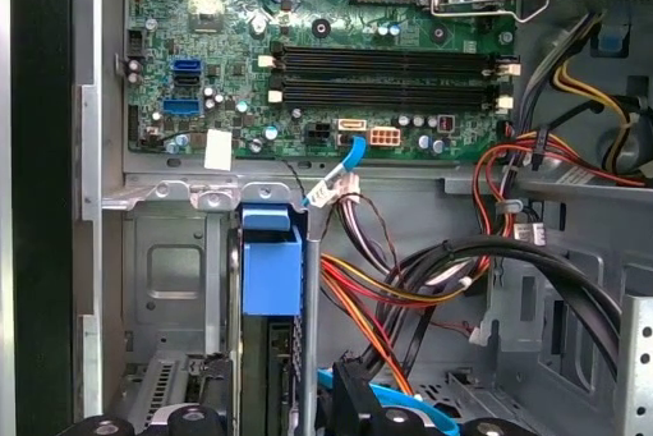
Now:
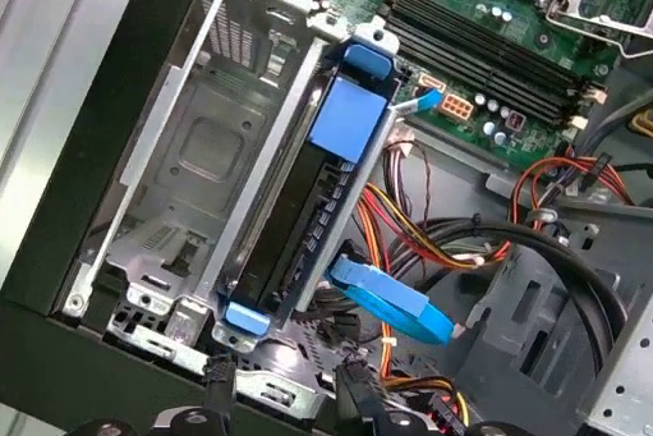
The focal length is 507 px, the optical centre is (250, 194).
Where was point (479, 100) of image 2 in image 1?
[403, 121]
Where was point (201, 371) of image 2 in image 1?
out of view
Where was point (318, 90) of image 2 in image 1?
[235, 251]
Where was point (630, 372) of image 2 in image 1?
[644, 391]
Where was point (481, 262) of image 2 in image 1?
[468, 282]
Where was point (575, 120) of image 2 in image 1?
[501, 102]
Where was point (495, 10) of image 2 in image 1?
[381, 28]
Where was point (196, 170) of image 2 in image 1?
[170, 296]
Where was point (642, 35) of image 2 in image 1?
out of view
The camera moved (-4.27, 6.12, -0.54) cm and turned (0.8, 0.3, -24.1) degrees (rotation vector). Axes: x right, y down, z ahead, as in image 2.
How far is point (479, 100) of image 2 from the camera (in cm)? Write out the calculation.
Match in image 1: (403, 121)
Lens distortion: small
With the camera's turn undone = (403, 121) rotated by (-0.8, -0.3, 24.1) degrees = (415, 196)
Shift in y = 196 − 100 = 96 px
Pixels from centre = 196 − 194 = 2 px
Depth = (focal length × move down − pixels from centre × move ahead) / shift = (507 × 6.12 − 2 × (-0.54)) / 96 = (3102.84 − (-1.08)) / 96 = 3103.92 / 96 = 32.3 cm
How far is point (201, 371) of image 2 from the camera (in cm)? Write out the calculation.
Match in image 1: out of view, so can't triangulate
Estimated depth ≈ 18.2 cm
